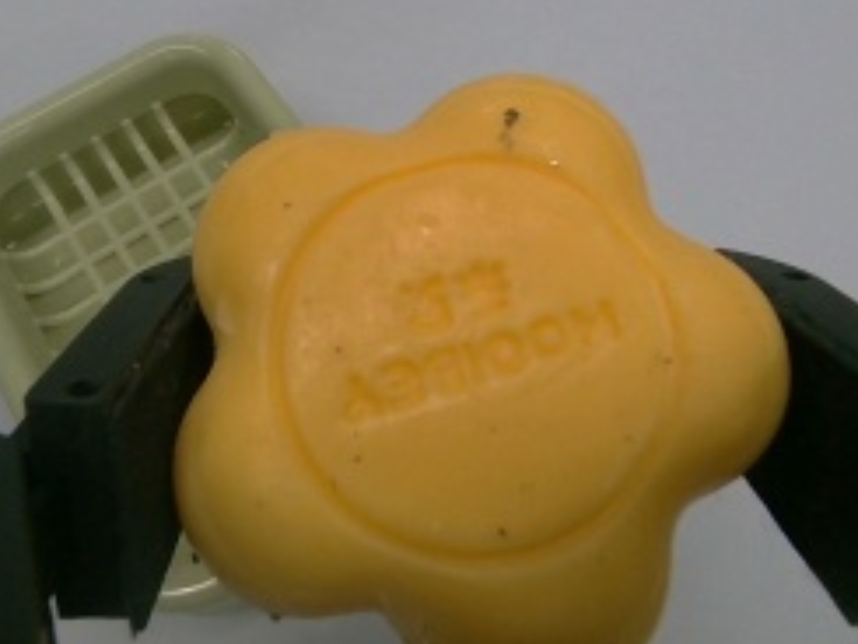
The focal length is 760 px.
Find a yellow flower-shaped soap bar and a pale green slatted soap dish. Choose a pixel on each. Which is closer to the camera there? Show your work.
Yellow flower-shaped soap bar: pixel (499, 379), depth: about 6.4 cm
Pale green slatted soap dish: pixel (68, 194), depth: about 18.9 cm
Depths: 6.4 < 18.9
Answer: yellow flower-shaped soap bar
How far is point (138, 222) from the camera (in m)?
0.19
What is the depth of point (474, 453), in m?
0.06
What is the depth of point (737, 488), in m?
0.18
